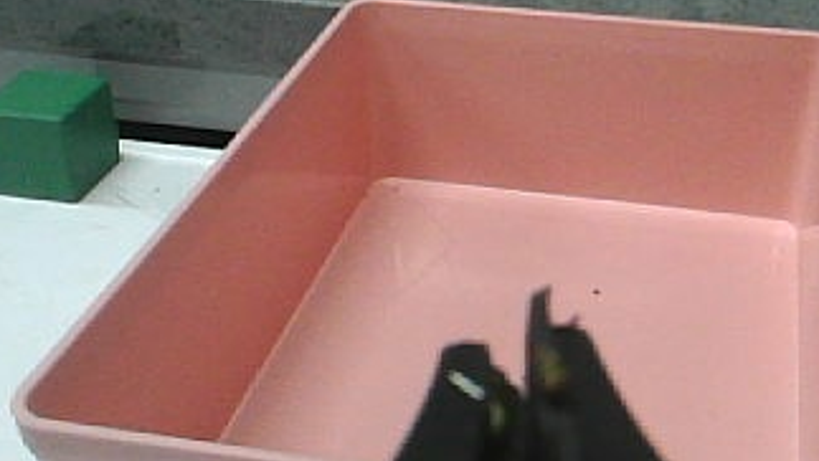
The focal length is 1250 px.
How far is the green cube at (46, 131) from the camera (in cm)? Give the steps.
Physical size ≈ 6.7 cm
Endpoints: (46, 72), (46, 198)
Apparent size = 198 − 72 = 126 px
Distance from the camera = focal length × physical size ÷ apparent size = 1250 × 6.7 ÷ 126 = 66.5 cm
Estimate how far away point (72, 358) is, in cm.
37.9
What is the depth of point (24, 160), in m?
0.636
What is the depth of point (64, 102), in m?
0.635
